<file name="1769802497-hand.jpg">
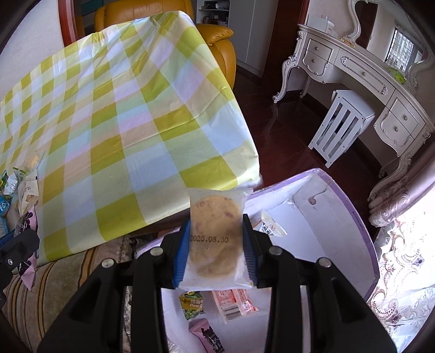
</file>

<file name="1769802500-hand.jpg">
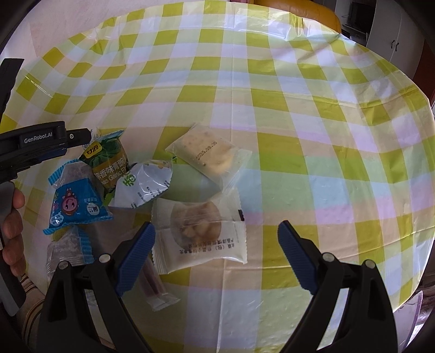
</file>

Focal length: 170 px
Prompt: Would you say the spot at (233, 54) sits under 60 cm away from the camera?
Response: Yes

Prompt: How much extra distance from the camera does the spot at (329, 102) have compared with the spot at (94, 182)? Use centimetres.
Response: Approximately 9.9 cm

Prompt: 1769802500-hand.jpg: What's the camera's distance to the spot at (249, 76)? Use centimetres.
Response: Approximately 26.3 cm

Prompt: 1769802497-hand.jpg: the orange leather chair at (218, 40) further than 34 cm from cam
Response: Yes

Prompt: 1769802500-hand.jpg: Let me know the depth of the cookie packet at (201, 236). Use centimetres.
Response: Approximately 11.2 cm

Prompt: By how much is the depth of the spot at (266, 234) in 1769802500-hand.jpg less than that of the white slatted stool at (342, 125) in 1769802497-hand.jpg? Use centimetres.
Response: 61.5 cm

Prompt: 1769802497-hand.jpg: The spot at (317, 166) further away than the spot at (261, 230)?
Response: Yes

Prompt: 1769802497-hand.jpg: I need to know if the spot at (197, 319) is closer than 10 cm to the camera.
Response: No

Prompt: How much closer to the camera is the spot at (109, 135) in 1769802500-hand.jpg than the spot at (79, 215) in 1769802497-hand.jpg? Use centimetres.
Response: 2.4 cm

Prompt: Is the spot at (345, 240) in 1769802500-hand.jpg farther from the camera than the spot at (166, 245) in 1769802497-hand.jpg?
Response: Yes

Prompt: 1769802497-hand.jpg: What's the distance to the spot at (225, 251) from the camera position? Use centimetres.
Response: Approximately 9.9 cm

